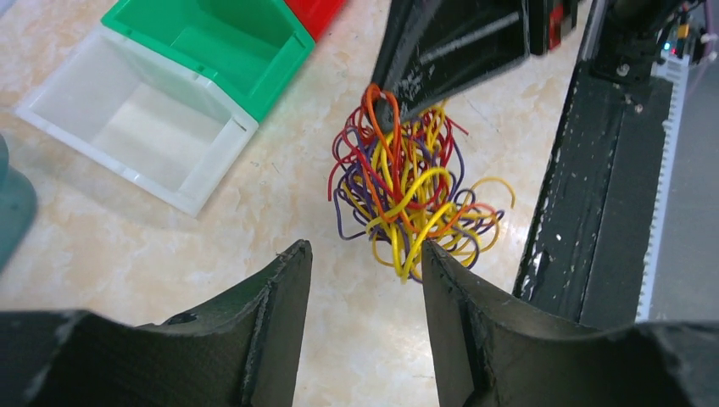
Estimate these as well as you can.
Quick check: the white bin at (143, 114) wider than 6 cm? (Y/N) Y.
